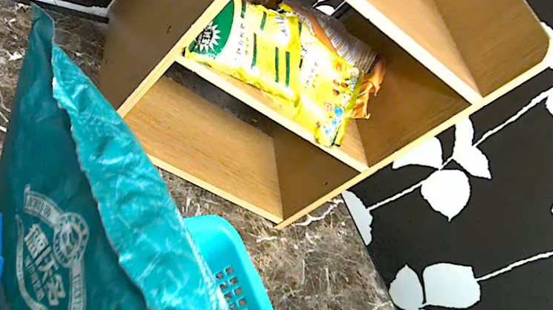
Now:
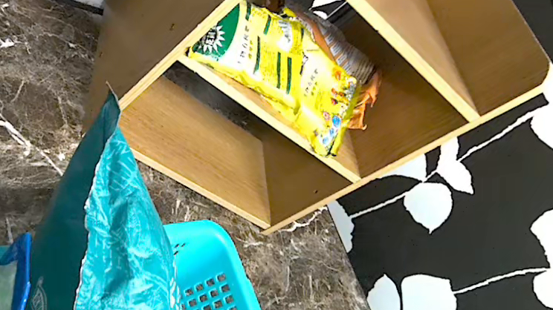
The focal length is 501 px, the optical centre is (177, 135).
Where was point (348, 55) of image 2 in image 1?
[349, 46]
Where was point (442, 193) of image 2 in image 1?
[460, 179]
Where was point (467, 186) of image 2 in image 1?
[484, 171]
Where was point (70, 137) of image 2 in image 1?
hidden
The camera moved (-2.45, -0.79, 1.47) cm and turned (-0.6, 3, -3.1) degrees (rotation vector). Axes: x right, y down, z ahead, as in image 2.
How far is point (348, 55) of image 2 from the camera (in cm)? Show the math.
In image 1: (349, 46)
Lens distortion: small
Without the rotation = (349, 46) rotated by (0.6, -3, 3.1) degrees = (325, 51)
Disparity in x = 325 - 348 = -23 px
Pixels from centre = 325 - 177 = 148 px
Depth = (focal length * move right - pixels from centre * move ahead) / disparity = (501 * (-2.45) - 148 * 1.47) / (-23) = (-1227.45 - 217.56) / (-23) = -1445.01 / (-23) = 62.8 cm
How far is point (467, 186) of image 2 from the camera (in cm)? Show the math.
In image 1: (484, 171)
Lens distortion: small
Without the rotation = (484, 171) rotated by (0.6, -3, 3.1) degrees = (447, 180)
Disparity in x = 447 - 467 = -20 px
Pixels from centre = 447 - 177 = 270 px
Depth = (focal length * move right - pixels from centre * move ahead) / disparity = (501 * (-2.45) - 270 * 1.47) / (-20) = (-1227.45 - 396.9) / (-20) = -1624.35 / (-20) = 81.2 cm
